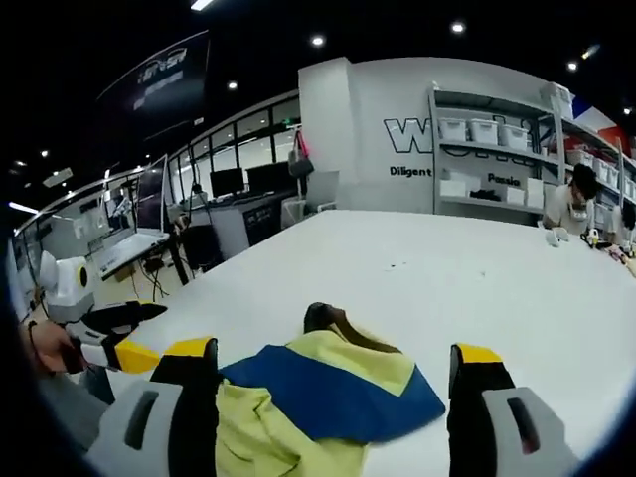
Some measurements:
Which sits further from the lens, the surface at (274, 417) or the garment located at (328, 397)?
The garment located at (328, 397).
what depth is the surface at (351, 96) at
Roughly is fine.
211cm.
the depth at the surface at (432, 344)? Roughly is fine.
25cm.
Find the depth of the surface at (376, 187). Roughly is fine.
114cm.
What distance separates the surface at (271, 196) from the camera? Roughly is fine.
234cm.
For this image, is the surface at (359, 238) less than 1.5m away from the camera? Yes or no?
Yes.
